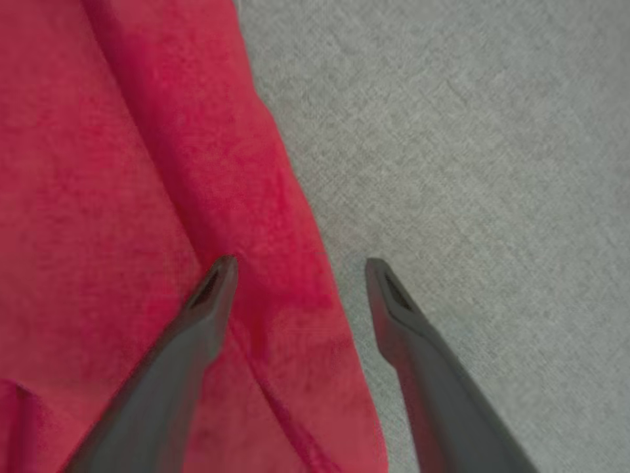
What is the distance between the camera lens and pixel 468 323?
131mm

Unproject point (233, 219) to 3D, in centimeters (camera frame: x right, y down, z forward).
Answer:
(-2.6, -0.6, 10.2)

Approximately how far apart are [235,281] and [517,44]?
0.14 metres

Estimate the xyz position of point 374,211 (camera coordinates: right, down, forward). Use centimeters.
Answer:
(2.1, -0.9, 11.8)

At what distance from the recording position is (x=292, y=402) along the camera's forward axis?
0.11 meters

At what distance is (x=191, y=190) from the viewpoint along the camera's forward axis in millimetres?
100

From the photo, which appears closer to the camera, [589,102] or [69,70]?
[69,70]

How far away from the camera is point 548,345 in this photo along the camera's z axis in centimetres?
14.0

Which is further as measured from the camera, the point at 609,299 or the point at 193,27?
the point at 609,299

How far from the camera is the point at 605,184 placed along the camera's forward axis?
139mm

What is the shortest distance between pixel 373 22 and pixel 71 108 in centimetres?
9.9

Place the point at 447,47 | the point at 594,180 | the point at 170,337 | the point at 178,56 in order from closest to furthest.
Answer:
1. the point at 170,337
2. the point at 178,56
3. the point at 447,47
4. the point at 594,180

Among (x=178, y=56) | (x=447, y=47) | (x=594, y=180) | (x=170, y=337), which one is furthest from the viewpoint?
(x=594, y=180)

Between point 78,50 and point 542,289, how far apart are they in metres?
0.18

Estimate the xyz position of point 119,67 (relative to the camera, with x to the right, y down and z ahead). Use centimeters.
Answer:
(-6.0, -5.2, 9.2)

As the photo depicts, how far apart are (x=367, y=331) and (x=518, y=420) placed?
0.08 m

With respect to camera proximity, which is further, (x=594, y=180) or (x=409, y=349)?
(x=594, y=180)

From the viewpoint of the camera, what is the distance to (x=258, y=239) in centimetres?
10.4

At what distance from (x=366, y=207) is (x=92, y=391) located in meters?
0.10

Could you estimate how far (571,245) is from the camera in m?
0.14

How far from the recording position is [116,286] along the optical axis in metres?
0.09

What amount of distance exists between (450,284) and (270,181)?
0.08 meters

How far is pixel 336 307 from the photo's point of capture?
113 mm
